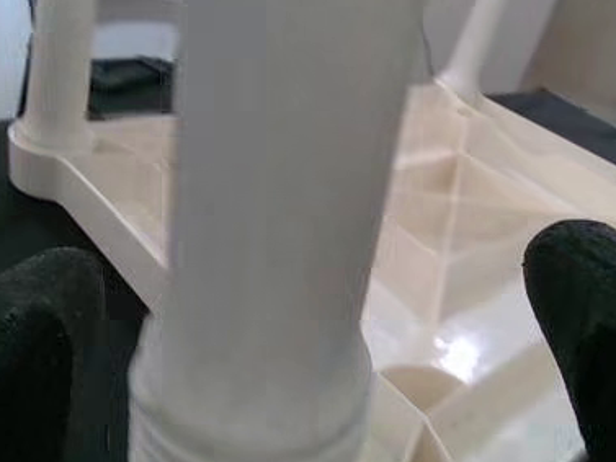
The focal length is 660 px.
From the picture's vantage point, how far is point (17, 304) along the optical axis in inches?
2.95

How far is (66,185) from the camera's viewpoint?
0.43 m

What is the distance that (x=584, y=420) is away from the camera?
9.1 centimetres

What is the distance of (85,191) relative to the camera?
414mm

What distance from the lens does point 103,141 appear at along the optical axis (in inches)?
18.68

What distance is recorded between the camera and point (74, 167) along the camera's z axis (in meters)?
0.44

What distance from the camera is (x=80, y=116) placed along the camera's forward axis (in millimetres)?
443

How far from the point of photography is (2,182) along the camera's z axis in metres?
0.46

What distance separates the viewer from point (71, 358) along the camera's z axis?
3.28 inches
